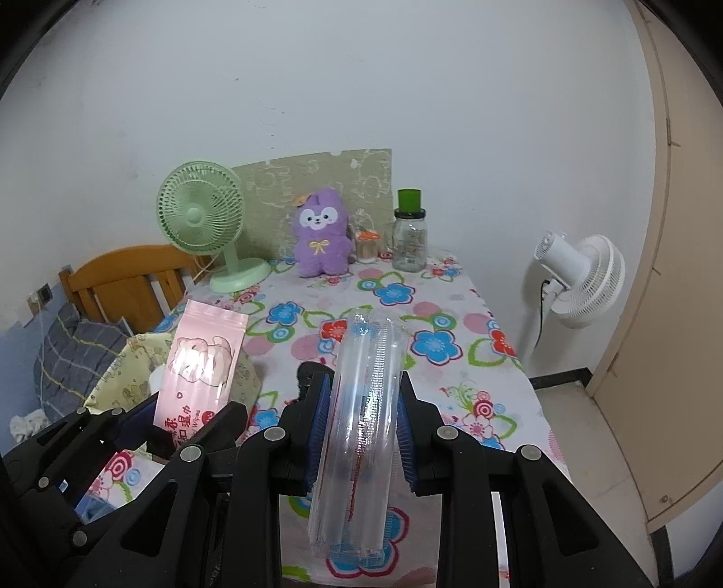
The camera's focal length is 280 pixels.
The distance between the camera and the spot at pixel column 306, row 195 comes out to 26.4 inches.
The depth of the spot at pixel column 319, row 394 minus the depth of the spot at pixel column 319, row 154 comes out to -20.6 inches.
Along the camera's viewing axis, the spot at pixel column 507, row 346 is 15.8 inches out.
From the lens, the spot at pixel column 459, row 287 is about 22.2 inches away.
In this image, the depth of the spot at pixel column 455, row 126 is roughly 22.5 inches.
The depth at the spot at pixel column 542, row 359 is 39.8 inches.
